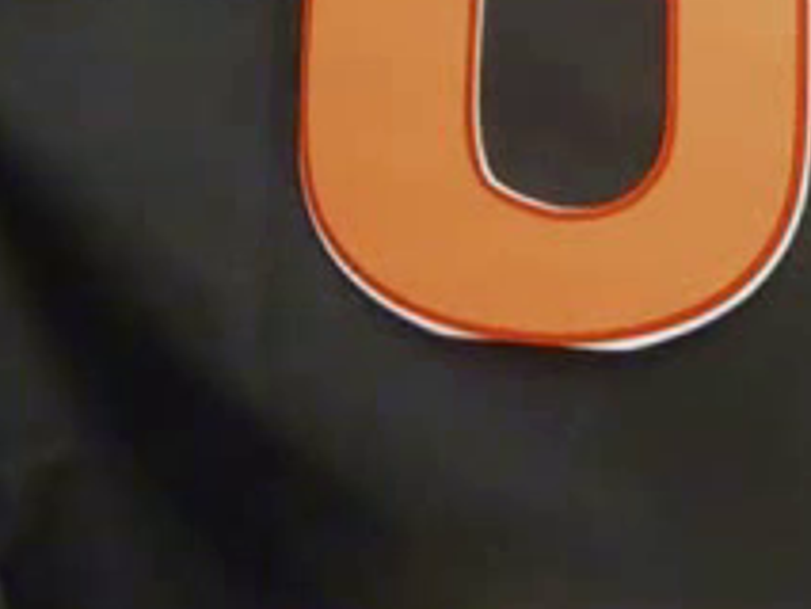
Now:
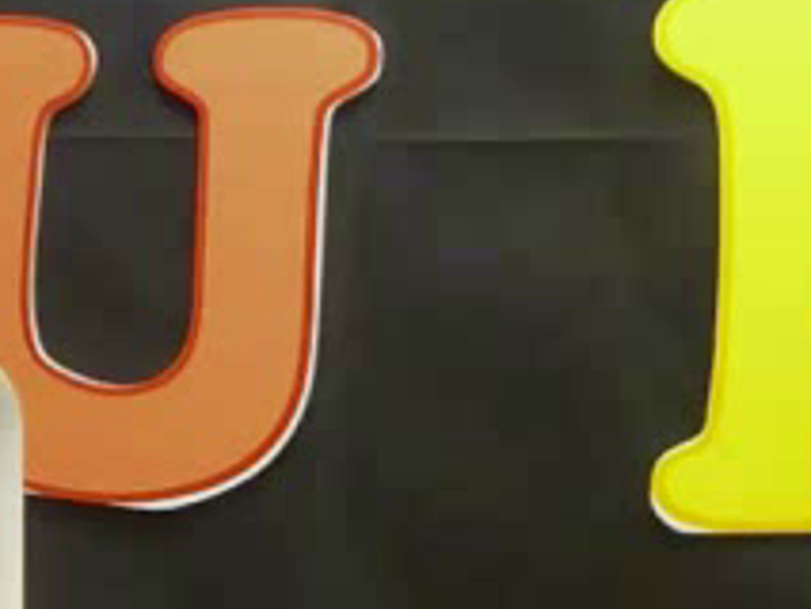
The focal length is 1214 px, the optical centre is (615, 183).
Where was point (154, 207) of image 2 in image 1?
[616, 7]
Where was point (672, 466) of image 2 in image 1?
out of view
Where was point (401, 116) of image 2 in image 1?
out of view
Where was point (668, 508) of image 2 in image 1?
out of view
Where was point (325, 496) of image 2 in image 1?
out of view
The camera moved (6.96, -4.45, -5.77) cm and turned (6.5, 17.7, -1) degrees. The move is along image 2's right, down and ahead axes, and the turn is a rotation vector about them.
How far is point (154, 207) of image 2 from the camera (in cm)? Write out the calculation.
Match in image 1: (616, 7)
Lens distortion: too large to triangulate
Depth by eye ≈ 57.0 cm
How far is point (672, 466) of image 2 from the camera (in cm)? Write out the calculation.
Match in image 1: out of view, so can't triangulate
Depth by eye ≈ 53.1 cm
